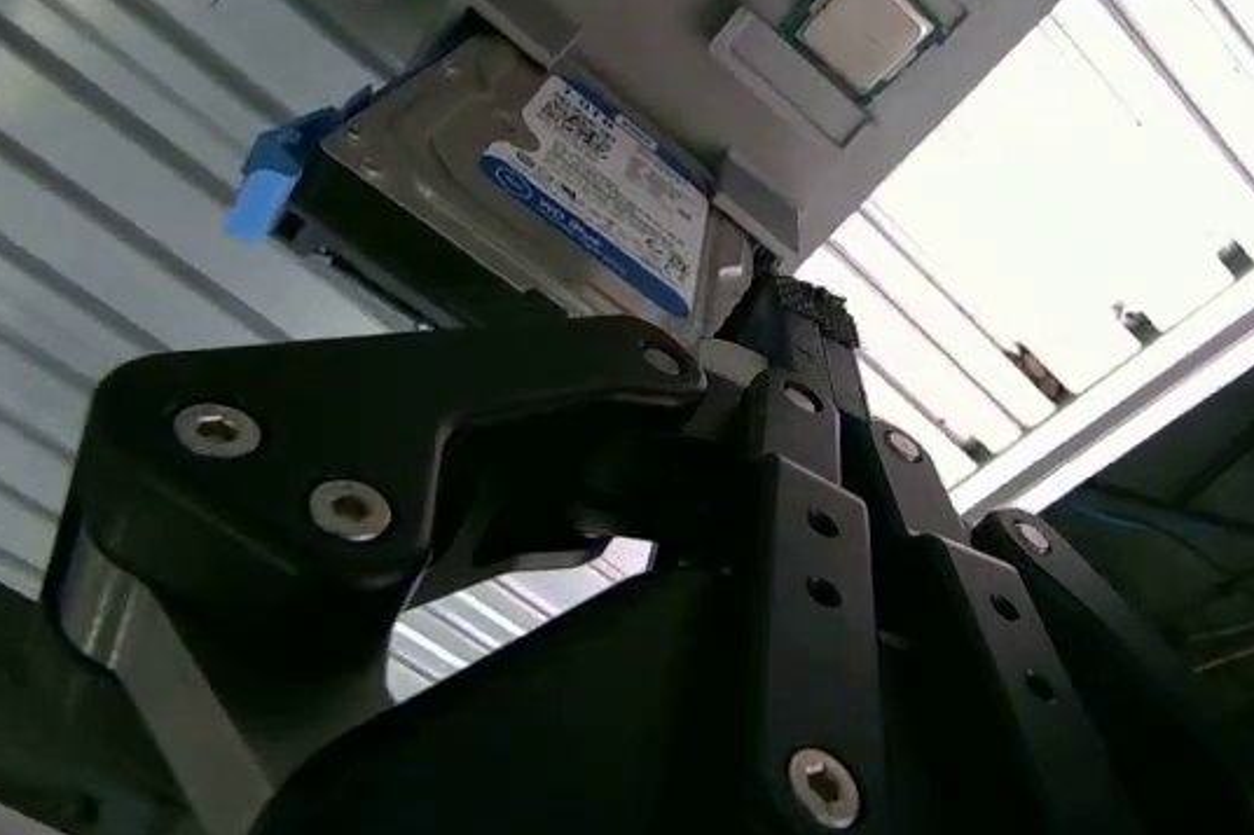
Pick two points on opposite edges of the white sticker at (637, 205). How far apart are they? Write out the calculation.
Physical span ≈ 5.7 cm
Endpoints: (524, 122), (701, 253)
Span in pixels = √((701 - 524)² + (253 - 122)²) = 220 px
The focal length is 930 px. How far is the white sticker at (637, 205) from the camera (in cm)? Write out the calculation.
Depth = focal length · physical span / span in pixels = 930 · 5.7 / 220 = 24.1 cm
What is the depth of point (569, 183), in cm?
22.6
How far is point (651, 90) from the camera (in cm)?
30.2
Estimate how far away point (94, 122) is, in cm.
32.5
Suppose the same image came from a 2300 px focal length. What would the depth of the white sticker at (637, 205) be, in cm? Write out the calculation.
Depth = focal length · physical span / span in pixels = 2300 · 5.7 / 220 = 59.6 cm
